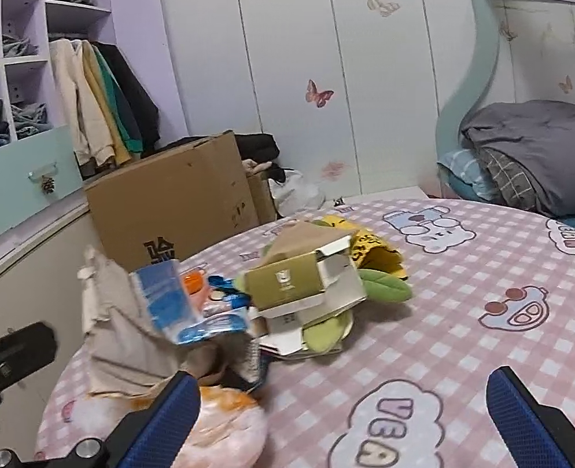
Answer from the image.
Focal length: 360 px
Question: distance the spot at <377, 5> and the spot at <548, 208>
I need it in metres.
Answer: 1.093

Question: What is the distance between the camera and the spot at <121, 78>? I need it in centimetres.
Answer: 125.6

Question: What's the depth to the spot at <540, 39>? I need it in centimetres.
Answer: 118.5

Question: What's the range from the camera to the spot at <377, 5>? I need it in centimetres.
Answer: 129.1

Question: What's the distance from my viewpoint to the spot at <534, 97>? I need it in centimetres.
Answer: 130.0

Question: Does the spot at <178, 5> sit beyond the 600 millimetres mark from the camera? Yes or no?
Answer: Yes

